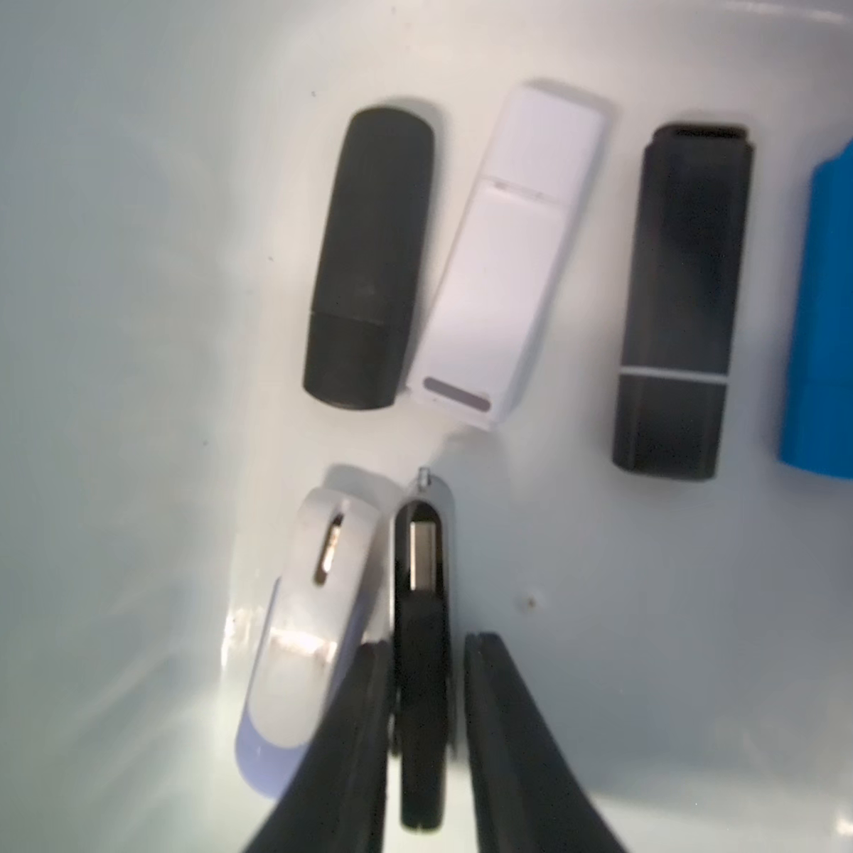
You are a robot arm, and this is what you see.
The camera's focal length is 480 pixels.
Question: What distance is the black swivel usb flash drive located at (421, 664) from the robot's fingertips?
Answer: 1.1 cm

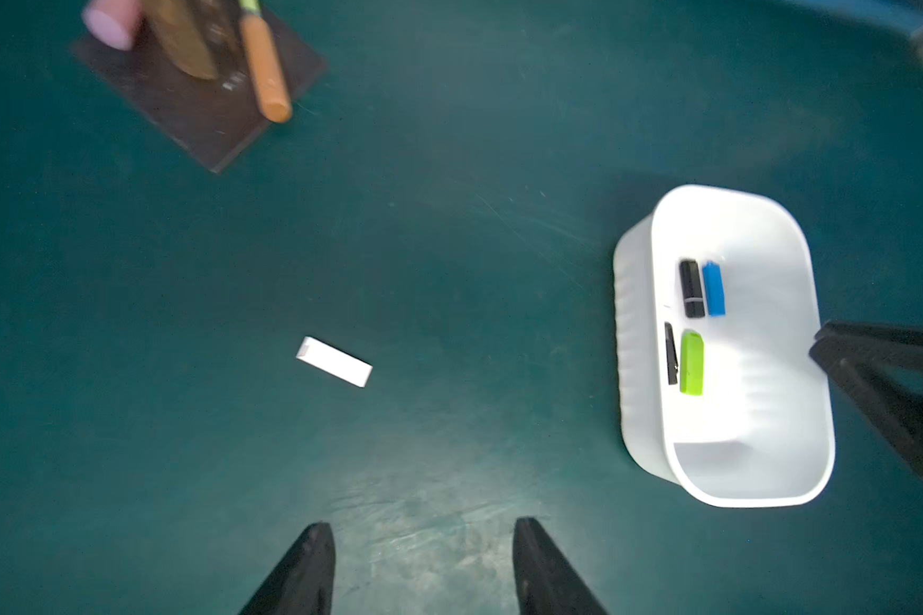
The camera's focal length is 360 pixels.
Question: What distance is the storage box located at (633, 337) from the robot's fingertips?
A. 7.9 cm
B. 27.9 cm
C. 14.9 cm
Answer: B

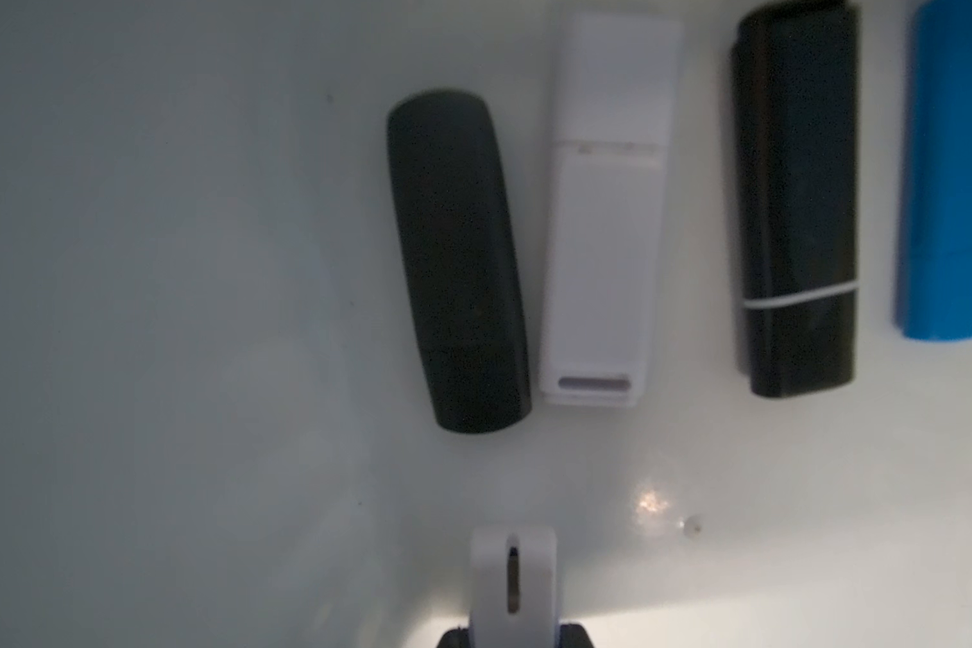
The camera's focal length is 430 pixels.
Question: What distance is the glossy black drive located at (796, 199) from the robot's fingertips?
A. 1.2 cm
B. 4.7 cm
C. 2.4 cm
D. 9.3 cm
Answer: D

